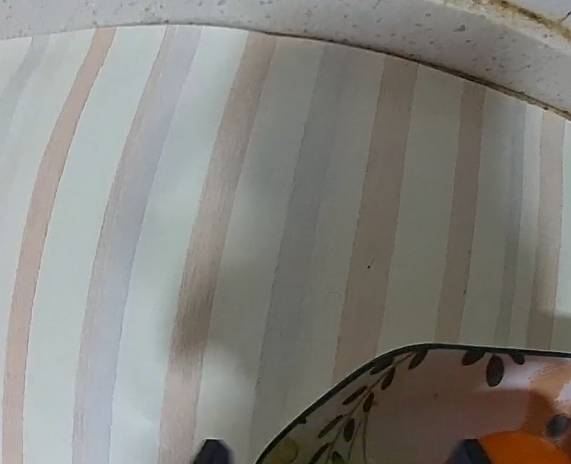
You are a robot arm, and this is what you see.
Depth of the spot at (189,168) from the viewer?
1. 9 cm
2. 17 cm
2. 17 cm
Depth of the spot at (91,330) from the viewer?
1. 16 cm
2. 23 cm
1. 16 cm
Depth of the spot at (530,129) from the viewer?
1. 10 cm
2. 57 cm
3. 32 cm
4. 18 cm
4. 18 cm
Depth of the spot at (262,91) from the viewer?
1. 18 cm
2. 10 cm
3. 6 cm
1. 18 cm
Depth of the spot at (254,71) from the viewer?
1. 18 cm
2. 4 cm
3. 8 cm
4. 2 cm
1. 18 cm
Depth of the spot at (280,52) from the viewer?
1. 41 cm
2. 18 cm
2. 18 cm
